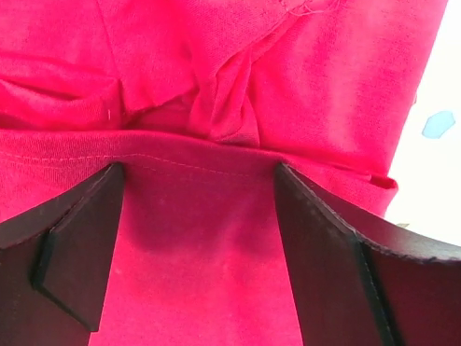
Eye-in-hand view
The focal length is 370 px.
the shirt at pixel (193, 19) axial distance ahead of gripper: 3 centimetres.
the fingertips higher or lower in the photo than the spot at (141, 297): Higher.
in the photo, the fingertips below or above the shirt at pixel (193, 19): Below.
